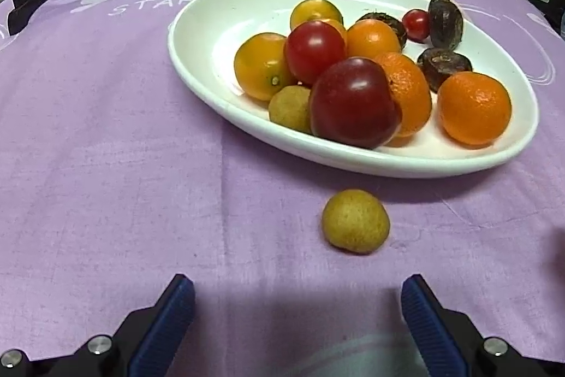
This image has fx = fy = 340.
Which has fewer pixel columns between it and the image's left edge: the orange @ (474,107) or the red tomato @ (313,46)? Answer in JSON.
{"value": "the red tomato"}
If the orange @ (474,107) slides right in the image, does the sideways gap between it and the yellow-green fruit @ (355,223) get smaller? Answer in JSON.
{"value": "no"}
To drag a selection box from the center of the orange @ (474,107) to the center of the red tomato @ (313,46) in top-origin pixel coordinates, would the y displacement be negative or positive? Answer in JSON.
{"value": "negative"}
